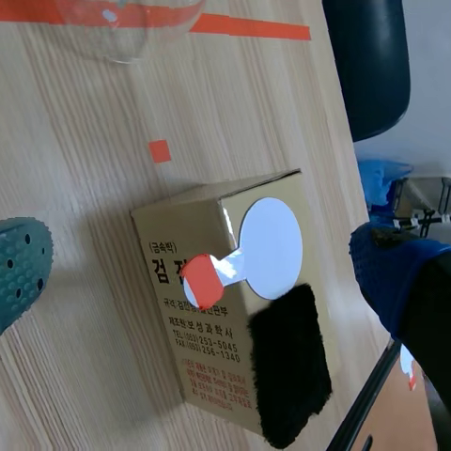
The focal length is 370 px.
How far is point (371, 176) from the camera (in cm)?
184.5
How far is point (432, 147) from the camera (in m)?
1.715
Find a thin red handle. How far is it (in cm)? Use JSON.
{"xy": [199, 278], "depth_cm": 20.6}
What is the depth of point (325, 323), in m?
0.298
